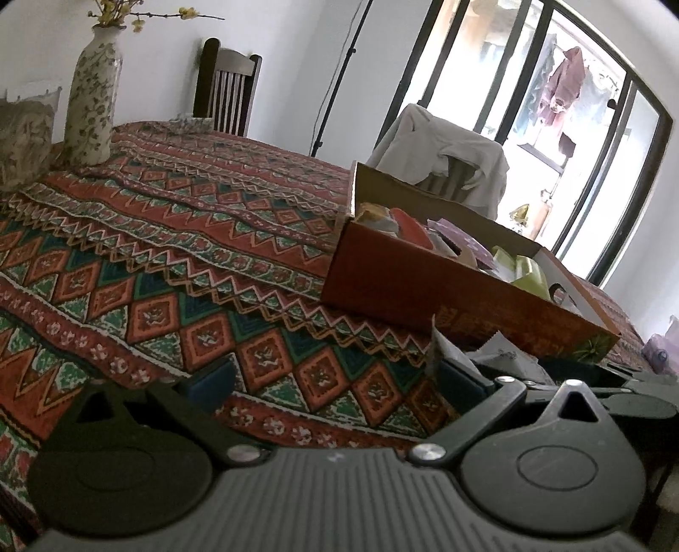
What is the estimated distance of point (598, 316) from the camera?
284mm

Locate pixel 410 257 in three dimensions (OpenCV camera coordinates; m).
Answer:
(0.049, -0.017, 0.210)

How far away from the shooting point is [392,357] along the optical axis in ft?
0.714

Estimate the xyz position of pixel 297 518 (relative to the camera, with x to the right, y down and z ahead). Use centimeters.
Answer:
(-0.6, 3.8, 4.1)

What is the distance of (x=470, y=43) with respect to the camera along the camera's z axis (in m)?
1.589

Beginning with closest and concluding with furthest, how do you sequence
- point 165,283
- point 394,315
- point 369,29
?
point 165,283 → point 394,315 → point 369,29

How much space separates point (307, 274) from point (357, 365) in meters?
0.099

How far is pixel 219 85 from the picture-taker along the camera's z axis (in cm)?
75.3

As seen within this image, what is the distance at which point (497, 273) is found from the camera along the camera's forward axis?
0.967 ft

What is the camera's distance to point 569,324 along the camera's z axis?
0.761ft

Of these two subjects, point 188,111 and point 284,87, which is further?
point 284,87

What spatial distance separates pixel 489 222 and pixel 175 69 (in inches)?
29.34

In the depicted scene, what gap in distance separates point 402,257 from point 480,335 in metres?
0.103

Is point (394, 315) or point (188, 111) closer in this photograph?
point (394, 315)

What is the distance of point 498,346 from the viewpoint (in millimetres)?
228

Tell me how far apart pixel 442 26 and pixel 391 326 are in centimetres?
215.2

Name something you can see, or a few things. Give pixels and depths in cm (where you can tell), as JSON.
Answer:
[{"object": "packet", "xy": [446, 346]}, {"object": "box", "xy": [425, 285], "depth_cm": 22.1}]

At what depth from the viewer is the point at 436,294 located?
0.225m
